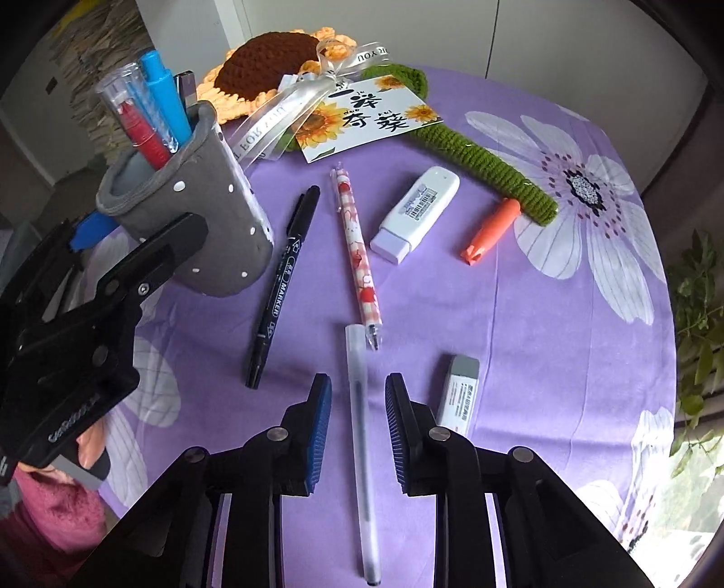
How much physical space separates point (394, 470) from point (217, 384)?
0.354 ft

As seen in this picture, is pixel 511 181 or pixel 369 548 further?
pixel 511 181

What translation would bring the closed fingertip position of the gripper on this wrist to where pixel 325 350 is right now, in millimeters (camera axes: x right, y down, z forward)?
(-19, -15, 16)

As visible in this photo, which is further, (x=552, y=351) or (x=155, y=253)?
(x=552, y=351)

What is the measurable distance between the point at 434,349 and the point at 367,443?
6.0 cm

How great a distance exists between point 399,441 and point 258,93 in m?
0.307

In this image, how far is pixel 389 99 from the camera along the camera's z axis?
18.3cm

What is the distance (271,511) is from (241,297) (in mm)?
133

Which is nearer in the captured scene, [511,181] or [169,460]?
[169,460]

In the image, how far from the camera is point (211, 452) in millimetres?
128

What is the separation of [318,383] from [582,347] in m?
0.160

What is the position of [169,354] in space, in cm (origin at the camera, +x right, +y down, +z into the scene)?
(-12.4, 3.0, 15.0)

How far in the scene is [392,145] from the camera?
20.2cm

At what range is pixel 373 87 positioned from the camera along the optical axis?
189mm

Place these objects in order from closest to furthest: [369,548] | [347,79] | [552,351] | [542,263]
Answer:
[369,548] → [552,351] → [542,263] → [347,79]

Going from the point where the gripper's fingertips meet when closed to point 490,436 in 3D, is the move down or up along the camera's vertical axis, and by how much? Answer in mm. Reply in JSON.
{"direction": "down", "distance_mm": 30}

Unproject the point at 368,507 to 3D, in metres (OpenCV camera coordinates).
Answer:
(0.004, 0.100, 0.115)

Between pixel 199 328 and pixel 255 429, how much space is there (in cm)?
7.2

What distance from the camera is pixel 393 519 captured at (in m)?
0.112

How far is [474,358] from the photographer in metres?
0.131

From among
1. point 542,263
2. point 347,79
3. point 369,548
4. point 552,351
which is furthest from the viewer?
point 347,79

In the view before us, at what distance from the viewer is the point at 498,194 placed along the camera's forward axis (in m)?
0.179

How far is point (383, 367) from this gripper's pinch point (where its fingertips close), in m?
0.017

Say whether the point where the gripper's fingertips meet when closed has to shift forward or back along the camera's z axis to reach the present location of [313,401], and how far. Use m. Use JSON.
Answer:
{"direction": "back", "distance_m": 0.030}

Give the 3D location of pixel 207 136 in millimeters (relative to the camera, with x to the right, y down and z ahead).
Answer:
(-60, -68, 83)

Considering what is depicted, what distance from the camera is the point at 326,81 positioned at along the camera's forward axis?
0.167 meters

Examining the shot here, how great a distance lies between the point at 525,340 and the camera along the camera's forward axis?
14.0 cm
